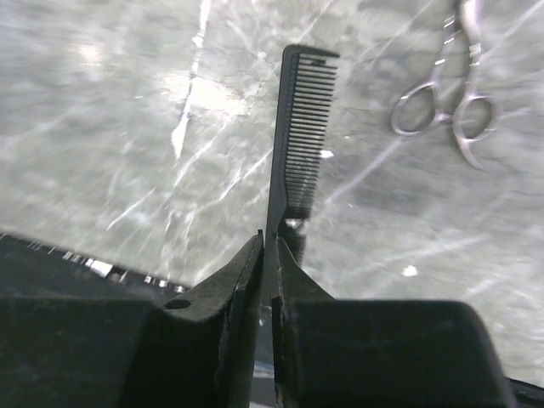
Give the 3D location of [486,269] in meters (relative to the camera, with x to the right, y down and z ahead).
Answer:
(0.144, 0.046, 0.228)

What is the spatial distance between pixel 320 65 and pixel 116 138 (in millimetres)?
129

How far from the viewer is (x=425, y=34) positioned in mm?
164

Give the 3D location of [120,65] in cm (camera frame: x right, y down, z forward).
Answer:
(-8.7, -7.5, 18.2)

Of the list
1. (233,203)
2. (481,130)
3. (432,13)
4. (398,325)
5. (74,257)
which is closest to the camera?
(398,325)

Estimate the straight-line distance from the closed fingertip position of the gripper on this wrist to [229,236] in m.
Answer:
0.087

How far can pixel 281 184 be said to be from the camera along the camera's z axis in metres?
0.209

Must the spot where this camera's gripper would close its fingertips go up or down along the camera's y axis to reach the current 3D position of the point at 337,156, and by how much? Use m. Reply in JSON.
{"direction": "up", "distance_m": 0.045}

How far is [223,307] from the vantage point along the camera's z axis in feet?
0.245

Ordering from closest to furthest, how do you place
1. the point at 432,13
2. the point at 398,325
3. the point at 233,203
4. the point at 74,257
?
the point at 398,325 < the point at 432,13 < the point at 233,203 < the point at 74,257

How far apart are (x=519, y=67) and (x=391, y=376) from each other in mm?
198

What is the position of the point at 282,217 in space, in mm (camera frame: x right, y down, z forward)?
(3, 10, 219)

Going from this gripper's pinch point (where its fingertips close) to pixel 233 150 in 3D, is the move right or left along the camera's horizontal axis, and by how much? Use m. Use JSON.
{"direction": "left", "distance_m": 0.022}

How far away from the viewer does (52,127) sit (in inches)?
7.95

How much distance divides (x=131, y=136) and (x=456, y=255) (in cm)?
22.4

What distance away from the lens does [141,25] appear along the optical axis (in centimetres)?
17.2

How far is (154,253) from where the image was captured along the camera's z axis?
0.798 feet

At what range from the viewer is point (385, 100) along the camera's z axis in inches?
7.11

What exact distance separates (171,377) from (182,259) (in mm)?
203

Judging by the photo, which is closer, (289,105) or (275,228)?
(289,105)

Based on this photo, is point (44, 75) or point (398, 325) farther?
point (44, 75)

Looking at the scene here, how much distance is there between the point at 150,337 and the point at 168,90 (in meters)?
0.170

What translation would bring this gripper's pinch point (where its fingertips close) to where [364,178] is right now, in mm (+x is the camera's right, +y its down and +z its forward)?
(58, -33, 54)

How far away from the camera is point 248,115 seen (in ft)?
0.623

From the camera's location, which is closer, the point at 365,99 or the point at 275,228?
the point at 365,99

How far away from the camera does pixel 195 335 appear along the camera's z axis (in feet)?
0.186

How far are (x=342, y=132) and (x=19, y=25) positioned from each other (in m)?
0.182
